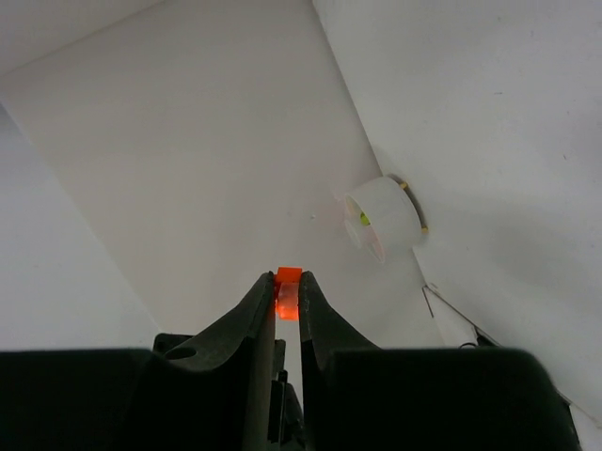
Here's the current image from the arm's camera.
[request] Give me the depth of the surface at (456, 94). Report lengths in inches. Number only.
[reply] 15.3
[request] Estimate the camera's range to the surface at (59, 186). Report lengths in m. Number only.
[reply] 0.658
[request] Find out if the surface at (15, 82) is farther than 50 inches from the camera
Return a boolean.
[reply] False
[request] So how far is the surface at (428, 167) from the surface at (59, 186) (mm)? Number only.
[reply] 629
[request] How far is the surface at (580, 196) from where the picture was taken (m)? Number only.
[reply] 0.300
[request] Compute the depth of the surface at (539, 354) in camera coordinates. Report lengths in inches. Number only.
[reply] 19.5
